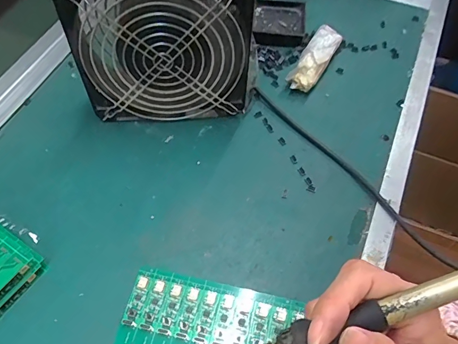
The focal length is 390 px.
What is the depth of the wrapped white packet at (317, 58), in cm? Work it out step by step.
Opposite edges: (332, 28), (295, 90)
Real size ≈ 7.9 cm
Size in the image = √((332 - 295)² + (90 - 28)²) = 72 px
Distance = focal length · real size / size in the image = 390 · 7.9 / 72 = 42.8 cm
